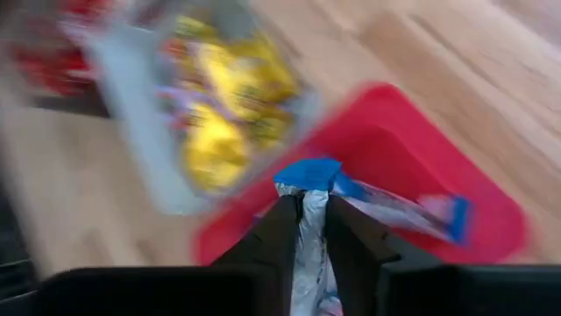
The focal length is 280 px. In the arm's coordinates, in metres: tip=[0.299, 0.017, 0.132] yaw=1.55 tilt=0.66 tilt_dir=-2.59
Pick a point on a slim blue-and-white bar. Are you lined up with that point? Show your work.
Slim blue-and-white bar: at (308, 219)
Where the gripper would land if lowered vertically: (313, 206)
Error right in the picture ~ 0.000 m
Error up in the picture ~ -0.004 m
Picture right, in the arm's axes = (cos(yaw), sin(yaw)) = (cos(1.55), sin(1.55)) = (0.021, 1.000)
Picture up, in the arm's axes = (-sin(yaw), cos(yaw)) = (-1.000, 0.021)
Move = error right * picture right + error up * picture up = 0.000 * (0.021, 1.000) + (-0.004) * (-1.000, 0.021) = (0.004, 0.000) m
Goal = tip + move = (0.299, 0.017) + (0.004, 0.000) = (0.303, 0.017) m
Distance to move = sqrt(0.004**2 + 0.000**2) = 0.004 m
Lined up (within 0.02 m)? 0.004 < 0.02, so yes
